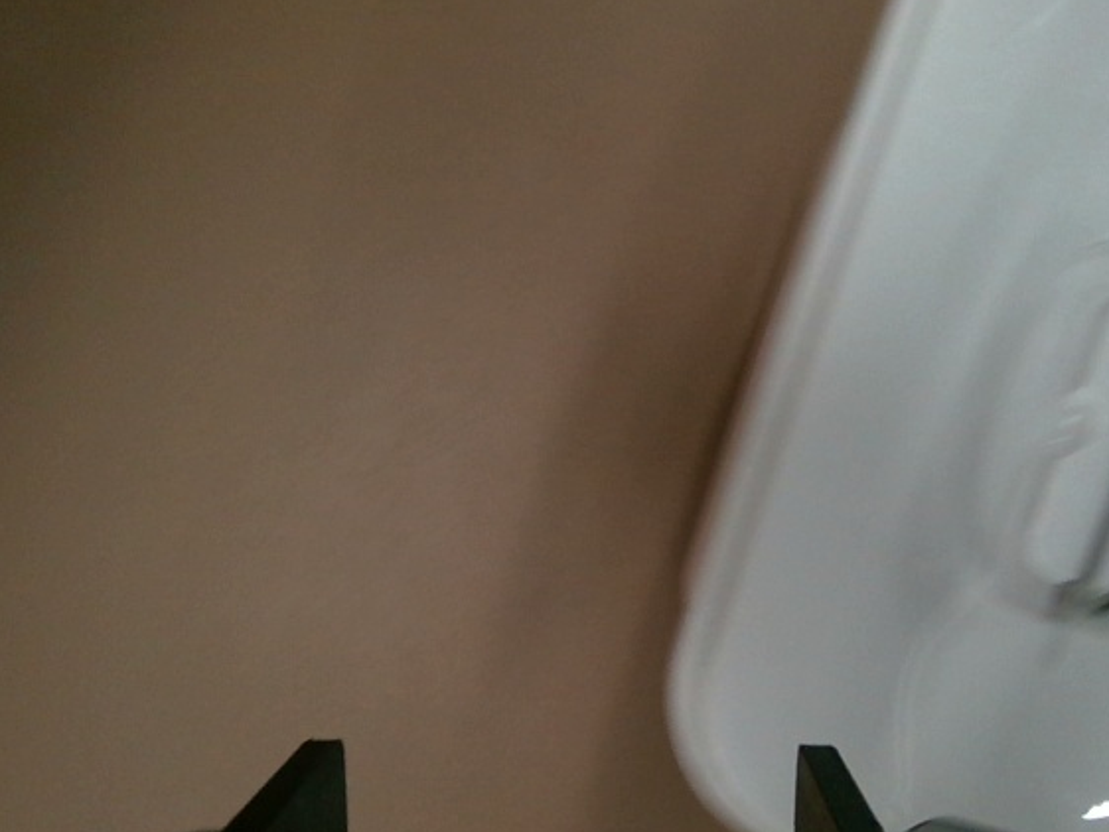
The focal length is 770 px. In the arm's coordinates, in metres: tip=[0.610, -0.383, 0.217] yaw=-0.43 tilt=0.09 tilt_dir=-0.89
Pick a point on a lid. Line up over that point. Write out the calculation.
Lid: pixel (967, 578)
Spot straight below the gripper: (565, 543)
Offset right in the picture ≈ 0.128 m
Offset up in the picture ≈ 0.016 m, after correcting for the viewing angle (in raw pixels, the point is below the landing spot)
Picture right, in the arm's axes = (cos(yaw), sin(yaw)) = (cos(-0.43), sin(-0.43)) = (0.909, -0.417)
Picture up, in the arm's axes = (-sin(yaw), cos(yaw)) = (0.417, 0.909)
Move = offset right × picture right + offset up × picture up = 0.128 × (0.909, -0.417) + 0.016 × (0.417, 0.909) = (0.123, -0.039) m
Target = tip + move = (0.610, -0.383) + (0.123, -0.039) = (0.733, -0.422) m
Length of the move = √(0.123² + (-0.039)²) = 0.129 m
Already lined up (within 0.02 m)? 0.129 ≥ 0.02, so no
